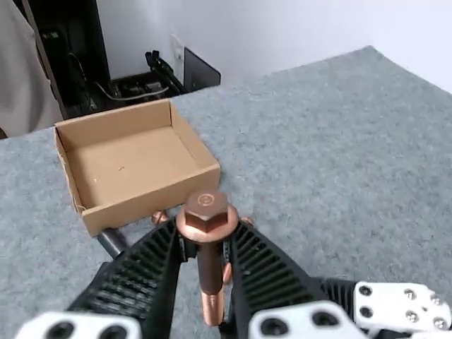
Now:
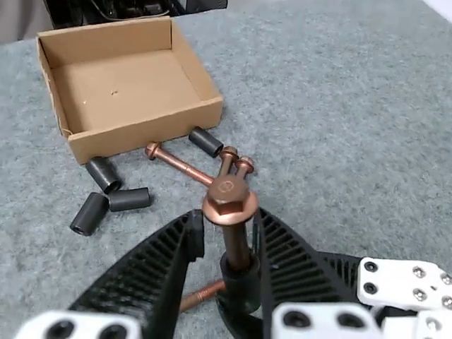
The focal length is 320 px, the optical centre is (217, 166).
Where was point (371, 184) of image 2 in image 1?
[366, 233]
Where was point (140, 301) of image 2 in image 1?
on the gripper
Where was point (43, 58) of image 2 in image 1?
[59, 144]
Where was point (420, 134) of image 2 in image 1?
[407, 180]
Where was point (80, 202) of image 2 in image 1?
[92, 273]
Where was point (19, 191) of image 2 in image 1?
[37, 268]
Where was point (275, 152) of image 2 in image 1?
[272, 210]
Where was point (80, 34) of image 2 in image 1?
[91, 121]
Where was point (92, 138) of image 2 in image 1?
[103, 211]
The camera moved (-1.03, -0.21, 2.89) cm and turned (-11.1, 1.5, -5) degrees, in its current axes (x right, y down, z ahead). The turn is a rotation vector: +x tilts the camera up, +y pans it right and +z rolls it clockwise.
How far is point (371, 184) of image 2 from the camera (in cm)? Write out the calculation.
Match in image 1: (366, 233)
Lens distortion: small
Without the rotation = (366, 233) rotated by (11.1, -1.5, 5) degrees = (349, 182)
Disparity in x = 349 - 371 = -22 px
Pixels from centre = 349 - 217 = 132 px
Depth = (focal length * move right - pixels from centre * move ahead) / disparity = (320 * (-1.03) - 132 * 2.89) / (-22) = (-329.6 - 381.48) / (-22) = -711.08 / (-22) = 32.3 cm
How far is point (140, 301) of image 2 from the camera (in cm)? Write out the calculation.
Match in image 1: it moves with the camera, so can't triangulate
Estimated depth: about 8.5 cm
